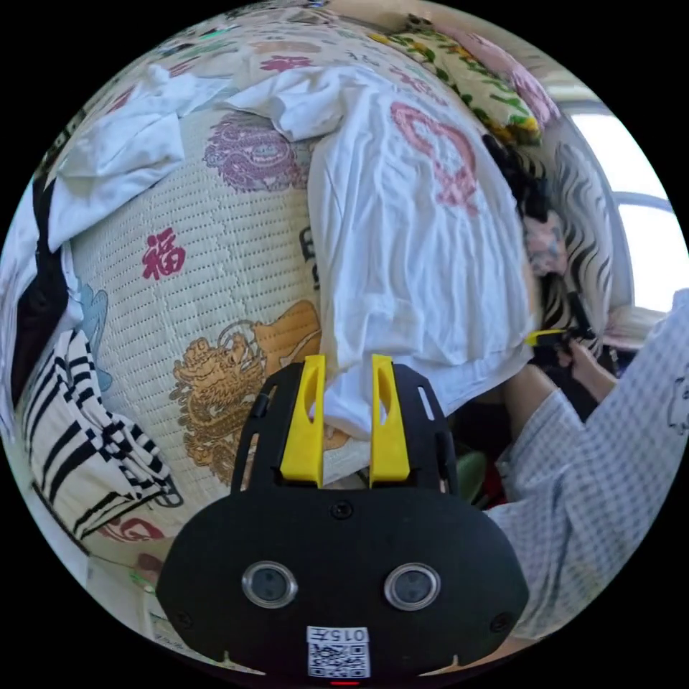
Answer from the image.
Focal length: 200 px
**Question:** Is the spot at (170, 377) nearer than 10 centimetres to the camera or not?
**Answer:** No.

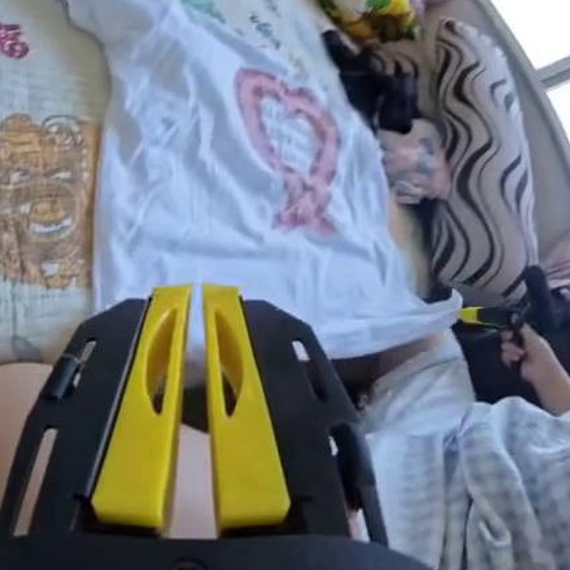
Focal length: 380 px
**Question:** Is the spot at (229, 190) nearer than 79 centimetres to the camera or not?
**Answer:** Yes.

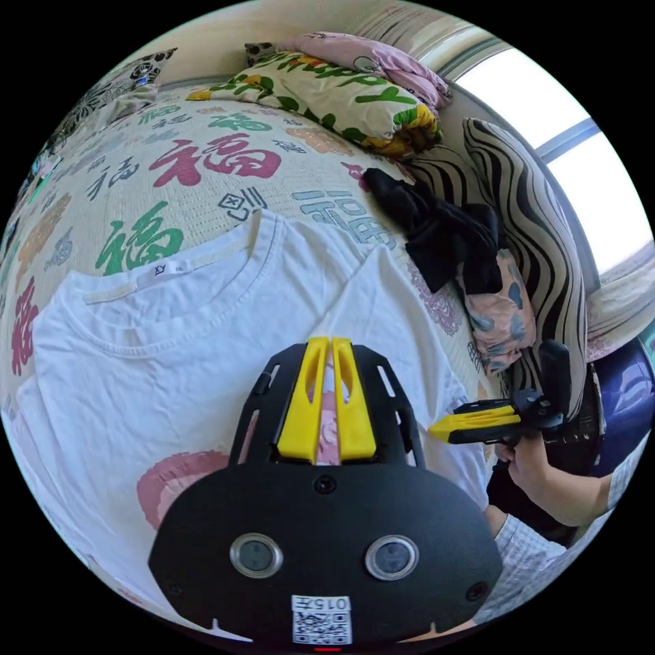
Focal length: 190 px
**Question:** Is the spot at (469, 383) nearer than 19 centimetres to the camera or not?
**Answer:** No.

